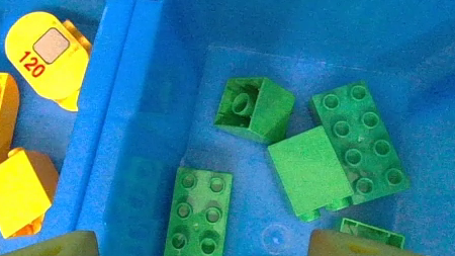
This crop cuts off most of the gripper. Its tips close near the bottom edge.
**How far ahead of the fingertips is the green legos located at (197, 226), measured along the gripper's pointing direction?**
3.8 in

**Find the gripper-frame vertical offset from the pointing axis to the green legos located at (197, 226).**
down: 3.3 in

